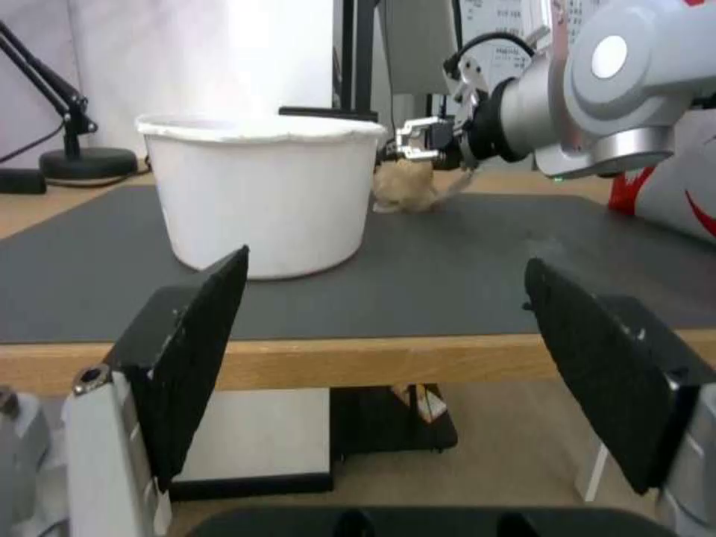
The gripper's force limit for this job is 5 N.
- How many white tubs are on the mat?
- Just one
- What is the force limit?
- 5 N
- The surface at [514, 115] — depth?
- 36.6 centimeters
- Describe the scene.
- A white tub sits on a dark grey mat covering a wooden table. A silver and grey robot arm reaches in from the right, near a crumpled tan item behind the tub. A black lamp base stands at the left, and a red and white object lies at the right.
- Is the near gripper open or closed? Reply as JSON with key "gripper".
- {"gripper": "open"}
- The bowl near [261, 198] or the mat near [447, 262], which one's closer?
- the bowl
